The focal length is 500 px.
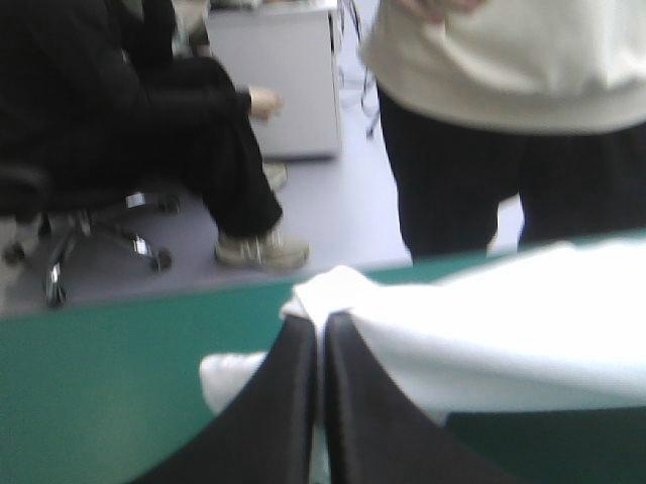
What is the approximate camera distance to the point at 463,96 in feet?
1.862

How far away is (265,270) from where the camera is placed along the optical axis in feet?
5.043

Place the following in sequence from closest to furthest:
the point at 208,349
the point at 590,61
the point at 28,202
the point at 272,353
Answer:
the point at 272,353 → the point at 208,349 → the point at 590,61 → the point at 28,202

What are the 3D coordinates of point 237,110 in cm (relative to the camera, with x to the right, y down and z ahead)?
(-19.8, -26.1, 121.7)

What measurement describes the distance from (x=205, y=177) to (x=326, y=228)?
1.666 feet

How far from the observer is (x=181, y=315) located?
0.388m

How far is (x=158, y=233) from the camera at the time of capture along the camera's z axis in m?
1.711

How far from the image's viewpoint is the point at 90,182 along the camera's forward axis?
1.256 m

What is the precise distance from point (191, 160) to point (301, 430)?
48.97 inches

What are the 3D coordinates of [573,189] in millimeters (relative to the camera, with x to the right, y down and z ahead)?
(327, -36, 646)

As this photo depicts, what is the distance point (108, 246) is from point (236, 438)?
69.10 inches

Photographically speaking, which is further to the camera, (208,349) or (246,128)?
(246,128)

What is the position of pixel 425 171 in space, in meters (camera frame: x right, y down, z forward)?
(0.145, -0.062, 0.679)

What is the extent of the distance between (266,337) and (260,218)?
1.055m

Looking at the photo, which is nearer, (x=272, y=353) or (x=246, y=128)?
(x=272, y=353)

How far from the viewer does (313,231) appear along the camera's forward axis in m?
1.652

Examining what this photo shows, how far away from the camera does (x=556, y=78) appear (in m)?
0.523

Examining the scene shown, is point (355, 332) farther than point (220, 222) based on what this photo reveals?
No

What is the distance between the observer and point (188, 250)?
1637 mm

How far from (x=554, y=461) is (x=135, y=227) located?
1658mm

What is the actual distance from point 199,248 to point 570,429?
144.6 centimetres

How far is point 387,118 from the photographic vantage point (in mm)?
675

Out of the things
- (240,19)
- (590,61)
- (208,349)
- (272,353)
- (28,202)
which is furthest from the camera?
(240,19)
